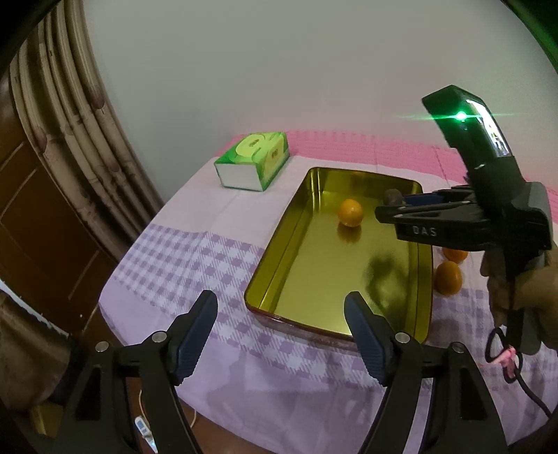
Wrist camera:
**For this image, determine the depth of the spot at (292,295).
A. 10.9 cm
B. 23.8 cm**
B

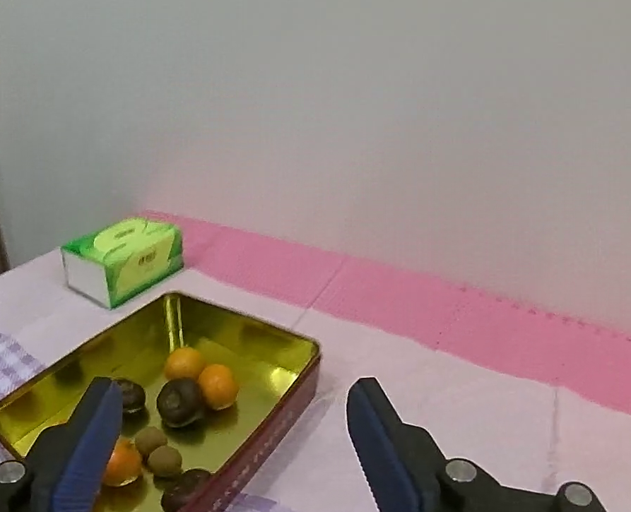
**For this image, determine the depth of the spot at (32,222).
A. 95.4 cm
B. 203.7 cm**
A

